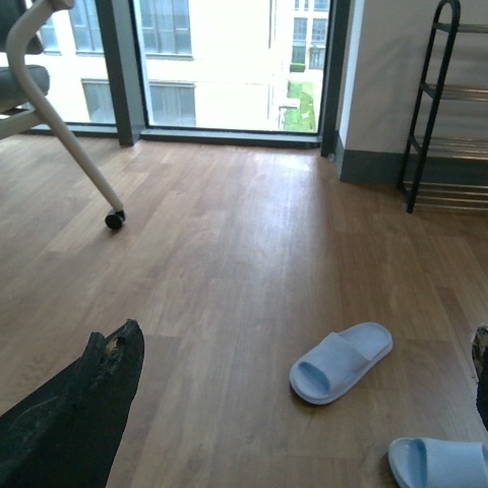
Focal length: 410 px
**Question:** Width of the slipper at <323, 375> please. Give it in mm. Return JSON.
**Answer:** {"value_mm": 97}

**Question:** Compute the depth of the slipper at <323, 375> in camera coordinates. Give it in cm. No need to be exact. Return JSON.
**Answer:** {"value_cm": 69}

